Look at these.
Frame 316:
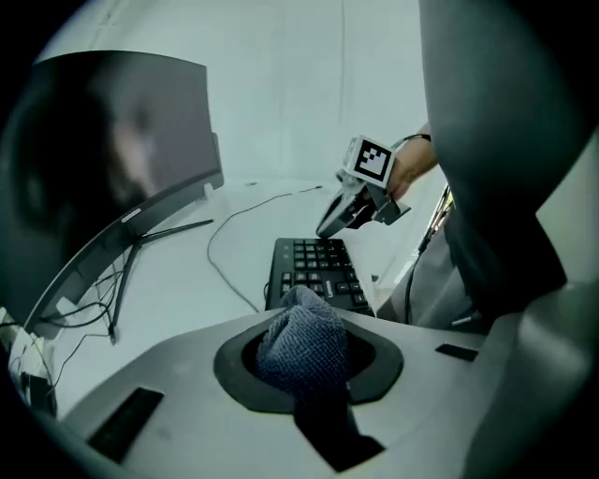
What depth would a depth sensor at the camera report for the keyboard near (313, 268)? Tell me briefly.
Its depth is about 21.0 cm.

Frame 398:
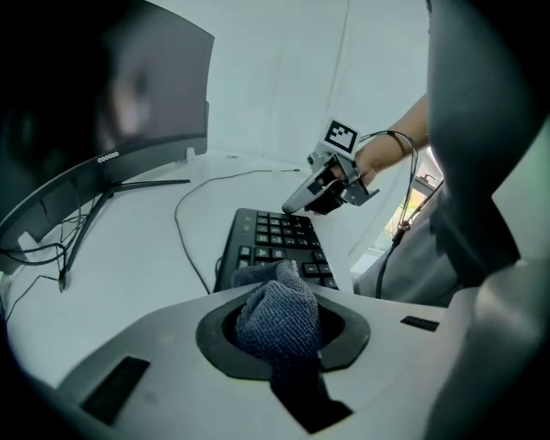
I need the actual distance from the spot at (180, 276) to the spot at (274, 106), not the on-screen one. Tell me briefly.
About 76.6 cm apart.

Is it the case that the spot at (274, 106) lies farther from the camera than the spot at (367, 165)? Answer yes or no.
Yes

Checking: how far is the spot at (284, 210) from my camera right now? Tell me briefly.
Looks like 24.1 cm.

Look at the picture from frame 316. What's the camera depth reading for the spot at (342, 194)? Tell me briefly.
Its depth is about 26.4 cm.

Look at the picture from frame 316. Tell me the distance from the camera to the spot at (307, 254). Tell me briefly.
Estimated at 23.6 cm.

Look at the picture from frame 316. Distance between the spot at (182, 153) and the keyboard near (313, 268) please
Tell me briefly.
About 42.3 cm.

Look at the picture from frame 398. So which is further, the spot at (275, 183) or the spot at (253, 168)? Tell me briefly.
The spot at (253, 168), by depth.

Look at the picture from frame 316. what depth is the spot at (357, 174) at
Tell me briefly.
I'd say 19.0 cm.

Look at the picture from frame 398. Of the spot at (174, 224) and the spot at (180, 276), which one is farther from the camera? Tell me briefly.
The spot at (174, 224) is further.

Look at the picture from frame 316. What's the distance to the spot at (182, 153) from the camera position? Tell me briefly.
Somewhere near 26.7 cm.

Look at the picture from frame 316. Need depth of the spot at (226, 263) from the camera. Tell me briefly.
That's 24.2 cm.

